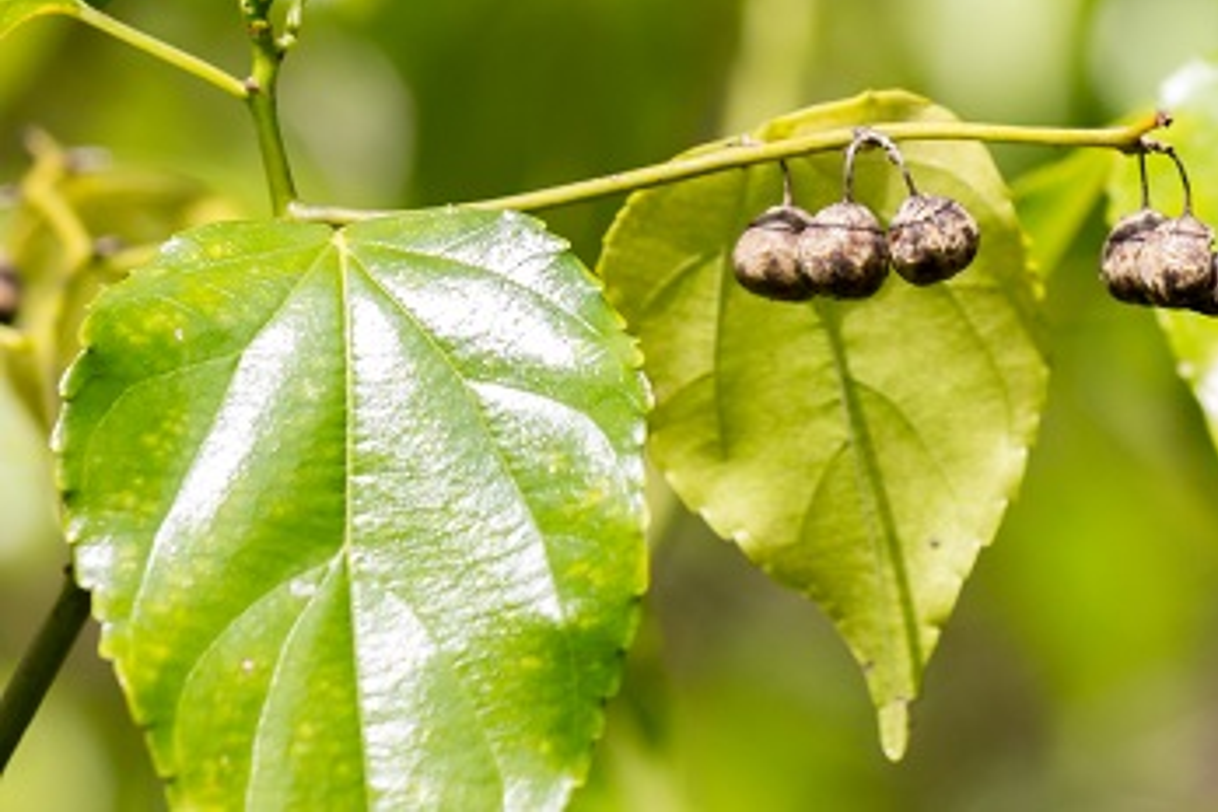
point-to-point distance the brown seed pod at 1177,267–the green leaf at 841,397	0.057 m.
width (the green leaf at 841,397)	0.046 m.
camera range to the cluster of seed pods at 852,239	0.432 m.
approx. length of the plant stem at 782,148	0.096 m.
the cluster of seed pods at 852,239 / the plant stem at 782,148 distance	0.015 m.
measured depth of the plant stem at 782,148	0.440 m.
